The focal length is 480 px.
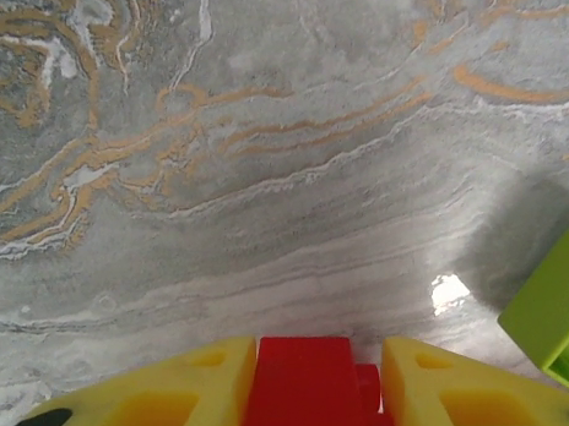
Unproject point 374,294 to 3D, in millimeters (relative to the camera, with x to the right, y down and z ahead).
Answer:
(19, 17, 104)

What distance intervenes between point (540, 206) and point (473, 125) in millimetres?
23

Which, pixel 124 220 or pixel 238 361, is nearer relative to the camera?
pixel 238 361

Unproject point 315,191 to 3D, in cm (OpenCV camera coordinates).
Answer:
(0.6, -0.4, 9.9)

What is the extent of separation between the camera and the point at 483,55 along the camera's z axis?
9.1 centimetres

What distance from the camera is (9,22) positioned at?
92 millimetres

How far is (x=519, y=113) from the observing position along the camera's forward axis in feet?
0.31

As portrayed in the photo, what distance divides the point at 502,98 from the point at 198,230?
0.07 metres

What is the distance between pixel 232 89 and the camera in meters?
0.09

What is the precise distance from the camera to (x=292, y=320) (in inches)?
4.16

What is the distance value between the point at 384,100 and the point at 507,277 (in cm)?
4.7

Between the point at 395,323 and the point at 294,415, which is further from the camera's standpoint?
the point at 395,323

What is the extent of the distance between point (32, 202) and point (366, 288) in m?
0.07

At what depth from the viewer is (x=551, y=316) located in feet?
0.29

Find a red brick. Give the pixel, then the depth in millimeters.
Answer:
(307,391), 86 millimeters

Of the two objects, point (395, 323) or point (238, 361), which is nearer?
point (238, 361)

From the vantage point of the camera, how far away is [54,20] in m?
0.09

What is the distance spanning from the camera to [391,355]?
0.08m
